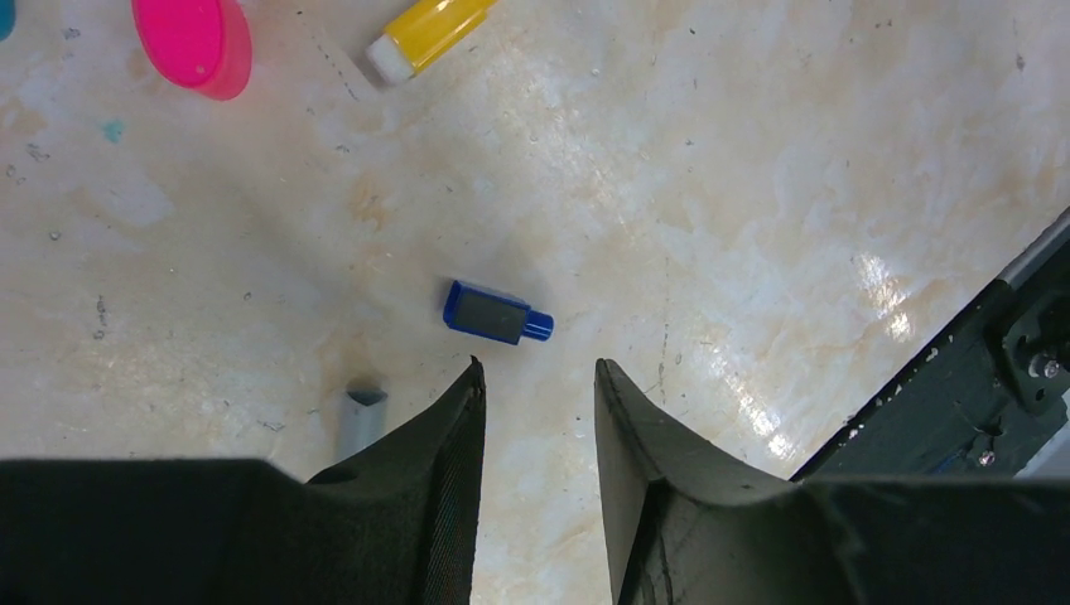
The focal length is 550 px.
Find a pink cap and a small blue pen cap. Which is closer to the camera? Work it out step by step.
Pink cap: at (191, 30), depth ≈ 10.4 cm
Small blue pen cap: at (488, 314), depth ≈ 16.1 cm
Depths: 10.4 < 16.1
Closer to the camera: pink cap
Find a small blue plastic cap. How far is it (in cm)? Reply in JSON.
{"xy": [540, 322], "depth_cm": 17.5}
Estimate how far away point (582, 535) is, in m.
0.213
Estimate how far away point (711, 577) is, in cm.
5.3
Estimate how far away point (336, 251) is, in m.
0.153
